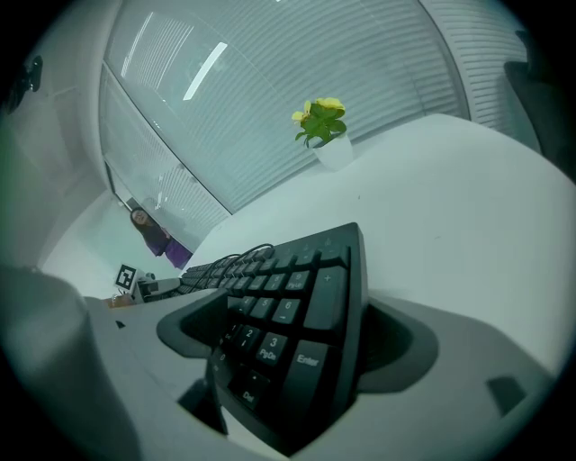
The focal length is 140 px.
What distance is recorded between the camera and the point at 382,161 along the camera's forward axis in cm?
21.6

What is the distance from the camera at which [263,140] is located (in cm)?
42.7

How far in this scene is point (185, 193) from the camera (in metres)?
0.69

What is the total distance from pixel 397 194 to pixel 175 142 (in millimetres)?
826

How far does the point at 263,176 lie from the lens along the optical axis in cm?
53.0

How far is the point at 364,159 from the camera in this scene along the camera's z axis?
257 millimetres

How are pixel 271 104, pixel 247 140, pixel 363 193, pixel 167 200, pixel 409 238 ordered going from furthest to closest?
1. pixel 167 200
2. pixel 247 140
3. pixel 271 104
4. pixel 363 193
5. pixel 409 238

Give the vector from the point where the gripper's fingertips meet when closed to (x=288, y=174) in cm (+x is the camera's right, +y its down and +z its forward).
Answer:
(0.9, -25.7, 39.1)

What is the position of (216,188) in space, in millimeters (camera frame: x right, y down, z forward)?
(-360, -197, 627)

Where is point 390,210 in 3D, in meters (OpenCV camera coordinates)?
(0.129, -0.022, 0.148)

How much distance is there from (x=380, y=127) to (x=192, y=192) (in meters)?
0.91

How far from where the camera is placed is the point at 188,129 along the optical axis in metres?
0.42

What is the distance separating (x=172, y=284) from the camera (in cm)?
21.6

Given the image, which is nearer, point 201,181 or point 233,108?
point 233,108

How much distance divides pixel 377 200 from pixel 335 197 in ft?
0.27

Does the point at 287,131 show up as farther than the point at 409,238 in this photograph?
Yes

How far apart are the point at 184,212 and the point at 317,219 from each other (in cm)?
101.7

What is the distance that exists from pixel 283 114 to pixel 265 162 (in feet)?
0.60

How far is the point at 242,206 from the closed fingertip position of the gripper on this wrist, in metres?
0.64

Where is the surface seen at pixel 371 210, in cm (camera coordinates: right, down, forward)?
(11.4, -2.4, 16.9)

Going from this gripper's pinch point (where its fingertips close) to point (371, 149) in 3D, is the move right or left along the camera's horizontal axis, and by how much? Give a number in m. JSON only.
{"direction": "right", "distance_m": 0.203}

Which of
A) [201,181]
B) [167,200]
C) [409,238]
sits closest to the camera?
[409,238]

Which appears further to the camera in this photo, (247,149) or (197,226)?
(197,226)

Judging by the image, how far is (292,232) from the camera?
0.834 ft

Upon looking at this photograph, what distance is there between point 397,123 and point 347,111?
0.15m

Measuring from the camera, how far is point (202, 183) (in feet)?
2.02
